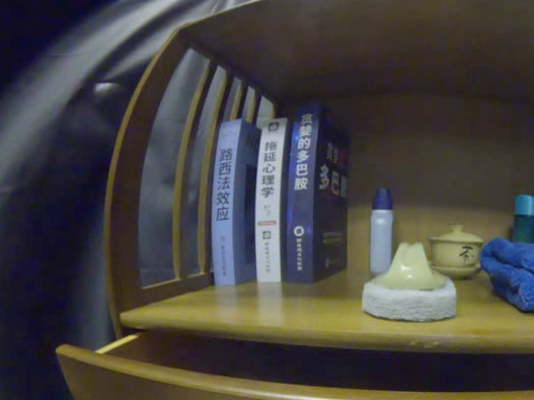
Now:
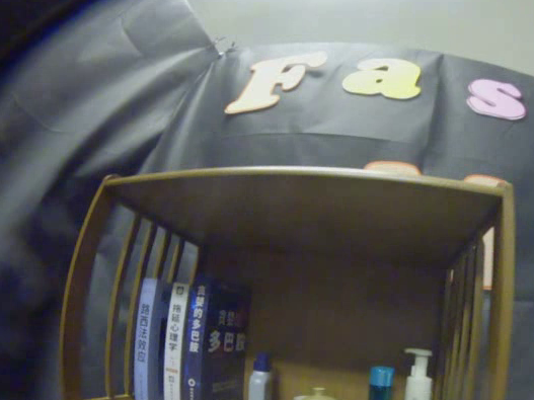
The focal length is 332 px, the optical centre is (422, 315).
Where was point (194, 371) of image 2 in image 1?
[302, 215]
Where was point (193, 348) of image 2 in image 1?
[299, 186]
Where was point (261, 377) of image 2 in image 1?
[385, 216]
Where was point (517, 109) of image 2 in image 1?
out of view
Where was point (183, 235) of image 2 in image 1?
[261, 87]
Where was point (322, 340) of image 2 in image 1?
[443, 182]
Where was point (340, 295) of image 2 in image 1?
[459, 134]
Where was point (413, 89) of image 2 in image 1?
out of view
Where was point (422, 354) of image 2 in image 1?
out of view
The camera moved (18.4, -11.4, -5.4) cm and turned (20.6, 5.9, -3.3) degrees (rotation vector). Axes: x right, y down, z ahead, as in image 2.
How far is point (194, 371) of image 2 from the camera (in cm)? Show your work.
Same point in image 1: (302, 215)
Lens distortion: too large to triangulate
Depth ≈ 43.3 cm
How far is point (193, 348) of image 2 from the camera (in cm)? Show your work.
Same point in image 1: (299, 186)
Lens distortion: too large to triangulate
Depth ≈ 43.7 cm
